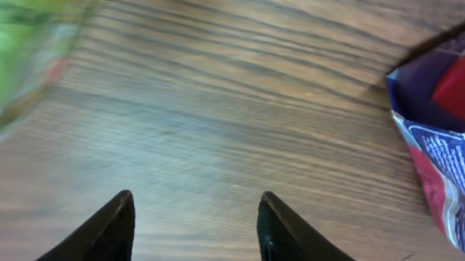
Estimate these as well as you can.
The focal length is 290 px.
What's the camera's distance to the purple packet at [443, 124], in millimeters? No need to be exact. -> 110
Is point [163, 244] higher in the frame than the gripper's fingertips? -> no
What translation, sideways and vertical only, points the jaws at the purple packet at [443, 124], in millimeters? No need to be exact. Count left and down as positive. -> (-97, -17)
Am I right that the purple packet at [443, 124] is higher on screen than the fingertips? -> yes
